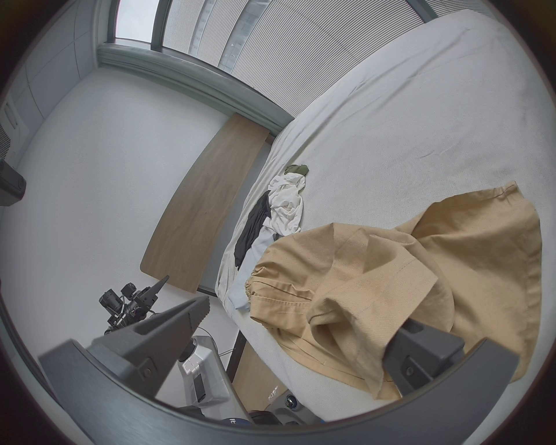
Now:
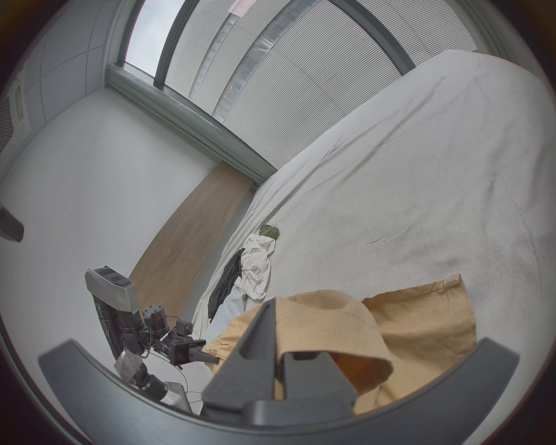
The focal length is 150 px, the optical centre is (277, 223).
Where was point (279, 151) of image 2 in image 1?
[294, 99]
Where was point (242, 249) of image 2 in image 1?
[268, 191]
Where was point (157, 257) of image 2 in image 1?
[178, 214]
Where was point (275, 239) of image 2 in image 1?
[305, 175]
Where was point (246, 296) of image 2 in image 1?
[277, 235]
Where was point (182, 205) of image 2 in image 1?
[198, 160]
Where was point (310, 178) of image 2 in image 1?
[338, 113]
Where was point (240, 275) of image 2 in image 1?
[268, 215]
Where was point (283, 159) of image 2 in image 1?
[300, 106]
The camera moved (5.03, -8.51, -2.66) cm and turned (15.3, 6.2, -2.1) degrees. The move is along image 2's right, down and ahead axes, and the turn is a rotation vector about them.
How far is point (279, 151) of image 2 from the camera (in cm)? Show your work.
Same point in image 1: (294, 99)
Lens distortion: too large to triangulate
Estimated depth ≈ 131.7 cm
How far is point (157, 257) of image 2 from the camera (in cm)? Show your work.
Same point in image 1: (178, 214)
Lens distortion: too large to triangulate
Estimated depth ≈ 80.9 cm
